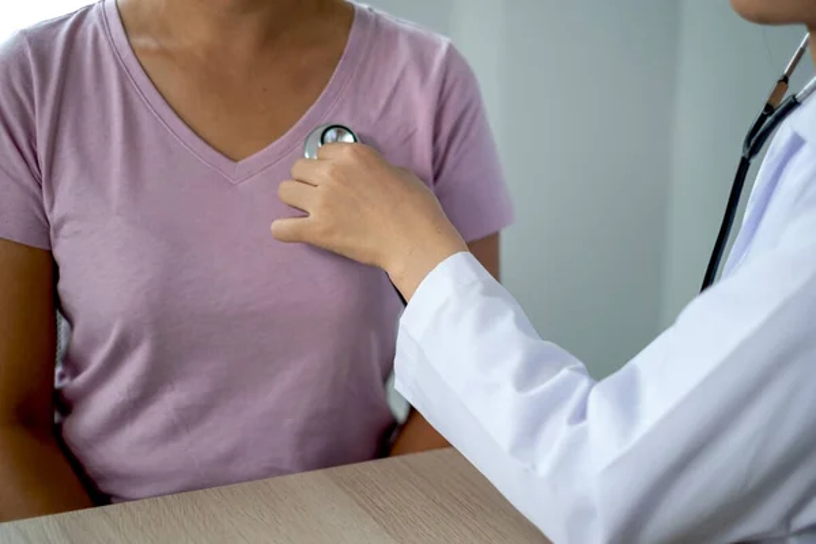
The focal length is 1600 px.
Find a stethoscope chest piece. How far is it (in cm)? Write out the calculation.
Pixel: (328, 138)
Edge pixels: (303, 147), (352, 131)
Apparent size = √((352 − 303)² + (147 − 131)²) = 52 px
Actual size ≈ 4.5 cm
Distance from the camera = focal length × actual size / apparent size = 1600 × 4.5 / 52 = 138.5 cm
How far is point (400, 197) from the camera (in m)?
1.26
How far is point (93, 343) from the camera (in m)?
1.40
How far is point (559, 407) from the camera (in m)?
1.12
